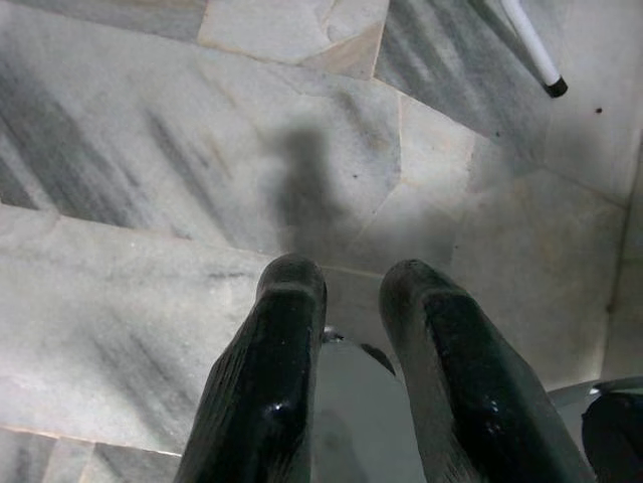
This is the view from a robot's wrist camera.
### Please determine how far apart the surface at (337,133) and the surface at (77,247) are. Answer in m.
Best guess: 0.430 metres.

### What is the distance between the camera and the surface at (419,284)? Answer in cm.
That's 8.2 centimetres.

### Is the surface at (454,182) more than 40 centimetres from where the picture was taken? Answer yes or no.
Yes

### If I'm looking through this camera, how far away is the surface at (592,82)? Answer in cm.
71.6 centimetres.

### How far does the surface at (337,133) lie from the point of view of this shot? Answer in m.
The camera is 0.655 metres from the surface at (337,133).

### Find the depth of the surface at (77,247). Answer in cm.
60.6 centimetres, roughly.

